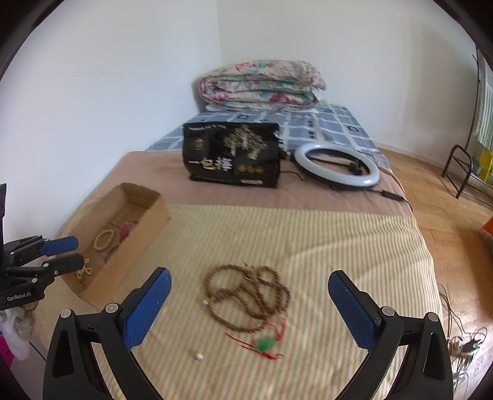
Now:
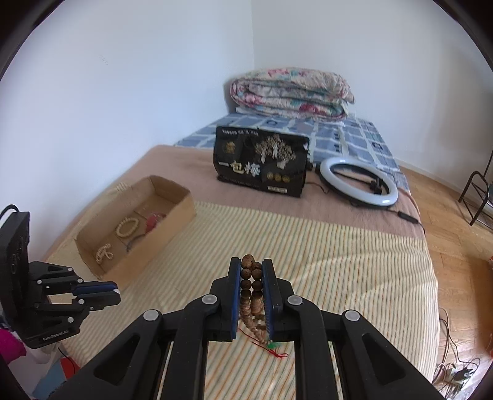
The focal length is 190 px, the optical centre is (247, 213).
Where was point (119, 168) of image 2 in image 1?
[93, 180]
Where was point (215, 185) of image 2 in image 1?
[188, 185]
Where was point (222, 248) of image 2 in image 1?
[200, 249]
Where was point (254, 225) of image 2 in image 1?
[231, 221]
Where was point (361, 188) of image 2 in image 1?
[340, 171]
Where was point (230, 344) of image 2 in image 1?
[217, 351]
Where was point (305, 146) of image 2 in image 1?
[275, 134]
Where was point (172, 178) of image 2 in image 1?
[144, 184]
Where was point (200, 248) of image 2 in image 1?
[177, 252]
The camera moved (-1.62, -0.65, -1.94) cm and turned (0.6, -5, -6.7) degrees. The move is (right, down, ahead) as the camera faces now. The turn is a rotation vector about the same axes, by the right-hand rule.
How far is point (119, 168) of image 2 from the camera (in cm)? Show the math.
Match in image 1: (93, 180)
Lens distortion: too large to triangulate
Depth ≈ 57.8 cm
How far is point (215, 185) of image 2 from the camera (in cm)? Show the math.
Match in image 1: (188, 185)
Lens distortion: small
Without the rotation = (188, 185) rotated by (-0.6, 5, 6.7) degrees = (209, 182)
Shift in x = 209 − 215 = -6 px, too small to triangulate
Depth ≈ 50.1 cm
